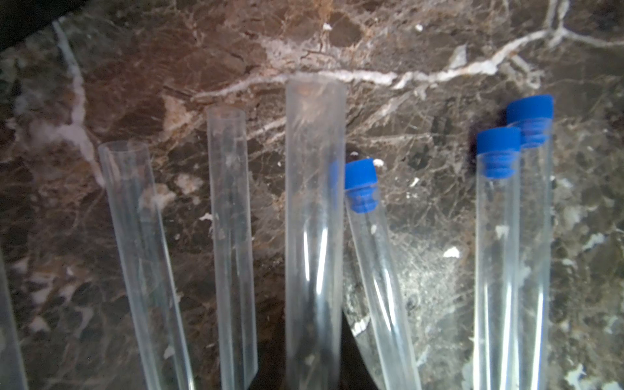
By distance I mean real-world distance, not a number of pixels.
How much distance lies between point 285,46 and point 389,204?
8.4cm

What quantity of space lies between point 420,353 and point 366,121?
0.105 m

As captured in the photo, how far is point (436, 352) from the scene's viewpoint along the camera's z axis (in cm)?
10.3

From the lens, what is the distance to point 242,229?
9.2 centimetres

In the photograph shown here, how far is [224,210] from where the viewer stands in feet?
0.300

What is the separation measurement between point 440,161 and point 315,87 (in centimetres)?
6.9

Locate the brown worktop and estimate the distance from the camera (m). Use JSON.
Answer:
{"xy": [422, 67], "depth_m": 0.107}

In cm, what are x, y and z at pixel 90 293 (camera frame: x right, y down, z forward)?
(-8.9, 4.0, 9.0)

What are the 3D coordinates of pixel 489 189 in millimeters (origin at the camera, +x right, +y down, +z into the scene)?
(89, 0, 106)

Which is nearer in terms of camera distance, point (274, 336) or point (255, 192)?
point (274, 336)

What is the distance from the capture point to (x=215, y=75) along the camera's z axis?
98 mm

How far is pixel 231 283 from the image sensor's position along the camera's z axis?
0.091 metres

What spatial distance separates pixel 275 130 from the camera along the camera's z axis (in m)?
0.099

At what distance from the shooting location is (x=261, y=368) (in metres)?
0.062

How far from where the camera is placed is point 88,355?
0.089 m

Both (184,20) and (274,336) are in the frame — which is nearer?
(274,336)

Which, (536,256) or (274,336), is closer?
(274,336)

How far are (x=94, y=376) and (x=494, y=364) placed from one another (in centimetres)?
17.7
